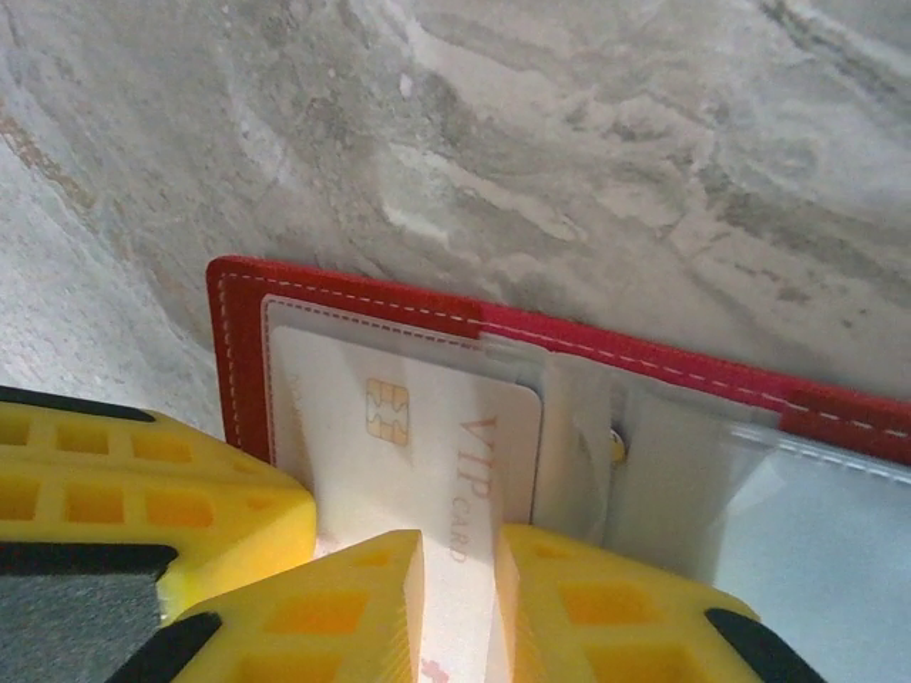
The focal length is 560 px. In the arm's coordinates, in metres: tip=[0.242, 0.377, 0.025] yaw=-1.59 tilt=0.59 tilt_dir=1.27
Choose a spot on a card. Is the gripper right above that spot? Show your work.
Card: at (400, 441)
Where the gripper would land: (469, 546)
Error right in the image: about -0.013 m
Error up in the image: about 0.017 m
Image right, in the arm's axes = (cos(yaw), sin(yaw)) = (cos(-1.59), sin(-1.59)) = (-0.019, -1.000)
Image up, in the arm's axes = (-sin(yaw), cos(yaw)) = (1.000, -0.019)
Move = error right * image right + error up * image up = -0.013 * (-0.019, -1.000) + 0.017 * (1.000, -0.019) = (0.017, 0.013) m
Goal = tip + move = (0.242, 0.377) + (0.017, 0.013) = (0.259, 0.390) m
Length of the move = sqrt(0.017^2 + 0.013^2) = 0.021 m
Lined up (within 0.02 m)? 0.021 >= 0.02, so no
